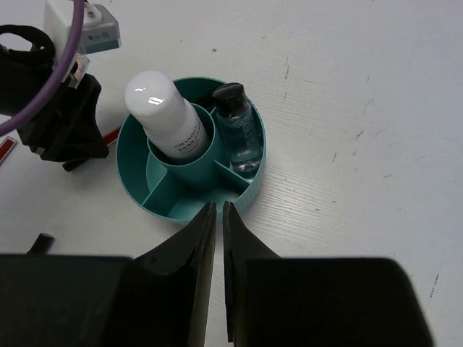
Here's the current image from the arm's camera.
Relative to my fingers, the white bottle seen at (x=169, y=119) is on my left.
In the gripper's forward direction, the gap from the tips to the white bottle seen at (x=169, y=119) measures 7 cm.
